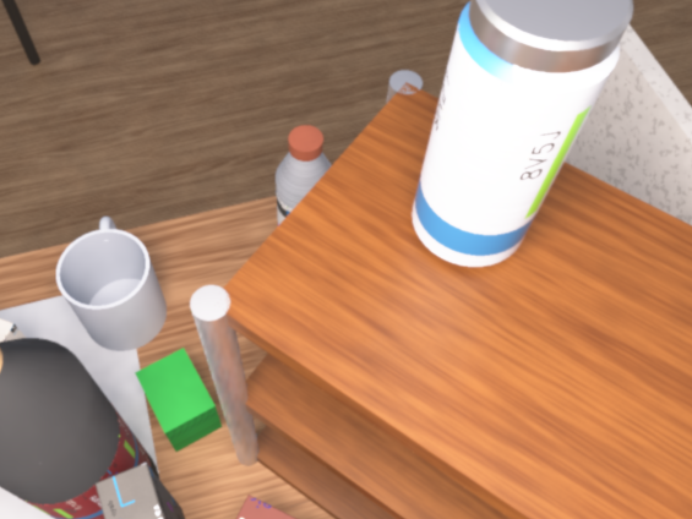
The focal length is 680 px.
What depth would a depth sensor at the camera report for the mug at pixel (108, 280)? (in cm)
69.3 cm
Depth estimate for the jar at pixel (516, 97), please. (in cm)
26.6 cm
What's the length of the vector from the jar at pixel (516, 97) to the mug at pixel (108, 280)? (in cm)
53.4 cm
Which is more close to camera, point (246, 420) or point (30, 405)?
point (30, 405)
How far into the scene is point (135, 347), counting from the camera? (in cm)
66.3 cm
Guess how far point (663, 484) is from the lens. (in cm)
32.4 cm
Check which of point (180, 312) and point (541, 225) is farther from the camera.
point (180, 312)
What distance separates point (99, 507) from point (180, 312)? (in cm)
24.2 cm
